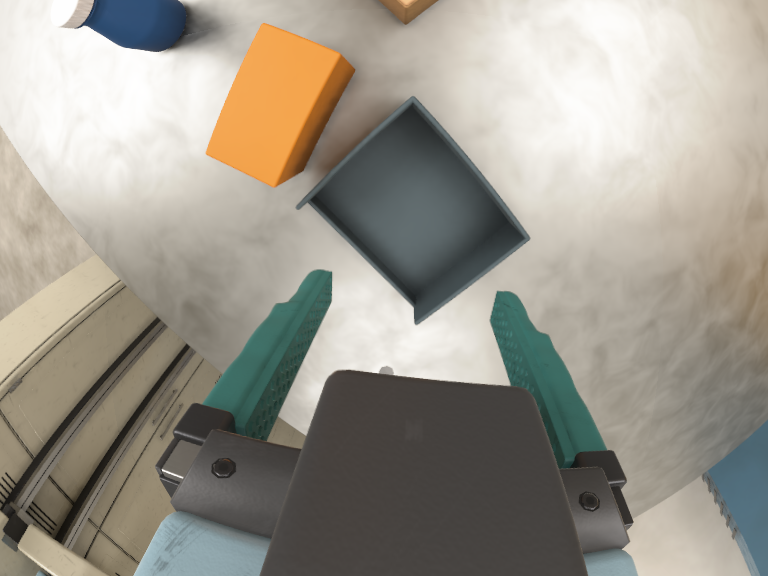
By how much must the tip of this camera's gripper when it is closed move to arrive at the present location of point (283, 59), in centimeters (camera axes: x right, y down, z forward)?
(-7.7, -14.8, 1.8)

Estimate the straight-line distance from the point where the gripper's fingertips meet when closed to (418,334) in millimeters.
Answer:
201

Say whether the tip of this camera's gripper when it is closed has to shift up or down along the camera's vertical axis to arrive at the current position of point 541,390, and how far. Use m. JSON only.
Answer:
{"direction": "down", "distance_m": 0.027}

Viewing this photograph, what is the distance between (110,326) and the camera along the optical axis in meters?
0.576

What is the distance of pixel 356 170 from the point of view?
0.287m

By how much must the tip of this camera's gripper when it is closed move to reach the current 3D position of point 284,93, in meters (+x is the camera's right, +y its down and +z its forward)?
(-0.077, -0.128, 0.029)

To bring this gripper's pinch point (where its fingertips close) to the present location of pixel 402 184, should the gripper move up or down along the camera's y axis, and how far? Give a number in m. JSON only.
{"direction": "up", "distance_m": 0.091}

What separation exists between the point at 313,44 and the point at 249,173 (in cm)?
9.6

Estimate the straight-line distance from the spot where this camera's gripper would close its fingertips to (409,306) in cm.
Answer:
18.1

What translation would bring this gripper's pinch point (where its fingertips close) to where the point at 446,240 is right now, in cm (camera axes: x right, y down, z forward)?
(4.2, -4.6, 14.3)

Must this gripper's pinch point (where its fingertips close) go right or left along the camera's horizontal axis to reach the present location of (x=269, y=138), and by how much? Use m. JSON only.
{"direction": "left", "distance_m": 0.089}

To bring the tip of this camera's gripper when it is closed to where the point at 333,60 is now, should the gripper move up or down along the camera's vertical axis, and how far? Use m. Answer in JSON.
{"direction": "up", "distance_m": 0.144}

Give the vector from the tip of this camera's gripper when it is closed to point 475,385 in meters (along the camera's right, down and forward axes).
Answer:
(-0.001, 0.010, -0.119)

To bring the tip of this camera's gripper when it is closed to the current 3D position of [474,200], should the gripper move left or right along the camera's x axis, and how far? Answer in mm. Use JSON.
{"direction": "right", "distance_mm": 64}

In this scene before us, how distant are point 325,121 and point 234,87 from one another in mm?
84

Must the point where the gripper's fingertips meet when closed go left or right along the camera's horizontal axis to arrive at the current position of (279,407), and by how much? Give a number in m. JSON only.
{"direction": "left", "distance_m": 0.046}

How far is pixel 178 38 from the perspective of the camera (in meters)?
0.230

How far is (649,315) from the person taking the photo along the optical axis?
1.116 feet

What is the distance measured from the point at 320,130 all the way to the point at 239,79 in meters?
0.084

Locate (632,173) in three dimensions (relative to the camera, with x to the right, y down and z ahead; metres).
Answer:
(0.239, -0.110, 0.272)
